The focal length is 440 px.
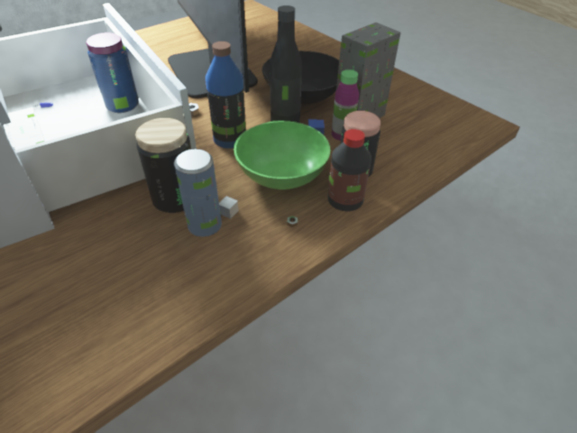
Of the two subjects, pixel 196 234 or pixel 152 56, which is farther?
pixel 152 56

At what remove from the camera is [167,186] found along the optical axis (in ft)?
2.211

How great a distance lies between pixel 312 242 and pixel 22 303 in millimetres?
413

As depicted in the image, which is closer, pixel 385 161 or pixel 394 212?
pixel 394 212

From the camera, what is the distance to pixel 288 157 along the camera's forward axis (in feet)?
2.700

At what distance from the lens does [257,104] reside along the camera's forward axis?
96.4 cm

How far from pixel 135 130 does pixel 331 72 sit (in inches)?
19.64

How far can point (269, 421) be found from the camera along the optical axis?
1.270 meters

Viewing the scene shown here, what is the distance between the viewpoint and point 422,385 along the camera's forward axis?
135.2cm

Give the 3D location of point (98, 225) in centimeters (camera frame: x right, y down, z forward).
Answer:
(-30.1, 1.5, 69.9)

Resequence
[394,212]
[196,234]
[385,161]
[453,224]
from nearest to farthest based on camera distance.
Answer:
1. [196,234]
2. [394,212]
3. [385,161]
4. [453,224]

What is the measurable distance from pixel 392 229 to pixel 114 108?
1.245m

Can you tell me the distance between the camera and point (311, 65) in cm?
102.7

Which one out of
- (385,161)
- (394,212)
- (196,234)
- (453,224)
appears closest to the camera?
(196,234)

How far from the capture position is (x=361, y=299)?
1570mm

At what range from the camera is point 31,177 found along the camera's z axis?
0.648m

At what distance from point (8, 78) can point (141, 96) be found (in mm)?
279

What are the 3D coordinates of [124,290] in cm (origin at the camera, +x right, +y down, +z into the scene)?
(-22.8, 10.2, 61.4)

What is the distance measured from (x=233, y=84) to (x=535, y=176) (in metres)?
1.822

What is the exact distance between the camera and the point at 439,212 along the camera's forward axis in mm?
1893

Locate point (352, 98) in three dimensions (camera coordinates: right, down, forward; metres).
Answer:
(0.117, -0.216, 0.807)

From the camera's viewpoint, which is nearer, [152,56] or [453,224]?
[152,56]

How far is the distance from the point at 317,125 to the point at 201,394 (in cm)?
90.3
